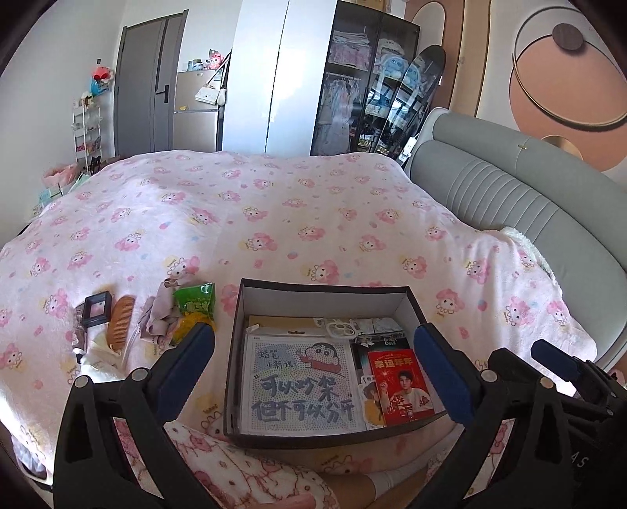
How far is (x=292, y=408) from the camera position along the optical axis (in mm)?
282

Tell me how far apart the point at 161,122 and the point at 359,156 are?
2.181m

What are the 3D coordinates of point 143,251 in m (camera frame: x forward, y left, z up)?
(0.499, 0.422, 0.011)

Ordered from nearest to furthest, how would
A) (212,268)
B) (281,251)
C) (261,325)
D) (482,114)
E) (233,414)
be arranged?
(233,414) → (261,325) → (212,268) → (281,251) → (482,114)

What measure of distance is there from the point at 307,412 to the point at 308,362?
0.083 m

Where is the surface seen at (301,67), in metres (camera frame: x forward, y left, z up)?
(1.489, 0.084, 1.503)

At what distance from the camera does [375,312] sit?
0.449m

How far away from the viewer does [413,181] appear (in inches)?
53.45

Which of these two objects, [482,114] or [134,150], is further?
[134,150]

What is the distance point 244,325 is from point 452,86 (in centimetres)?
180.6

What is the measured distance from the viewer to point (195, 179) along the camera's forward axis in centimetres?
88.1

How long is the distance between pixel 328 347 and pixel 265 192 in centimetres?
68.7

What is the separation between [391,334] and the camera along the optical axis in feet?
1.316

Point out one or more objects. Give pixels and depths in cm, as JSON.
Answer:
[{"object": "box", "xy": [325, 288], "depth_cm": 39.4}, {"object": "cartoon sheet", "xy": [300, 386], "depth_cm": 31.1}, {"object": "comb", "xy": [120, 323], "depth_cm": 34.0}, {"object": "whole bed", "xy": [274, 204], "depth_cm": 83.0}]

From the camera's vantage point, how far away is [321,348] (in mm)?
366

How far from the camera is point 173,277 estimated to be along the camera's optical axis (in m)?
0.466

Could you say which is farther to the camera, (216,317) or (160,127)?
(160,127)

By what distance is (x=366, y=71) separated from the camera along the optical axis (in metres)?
1.584
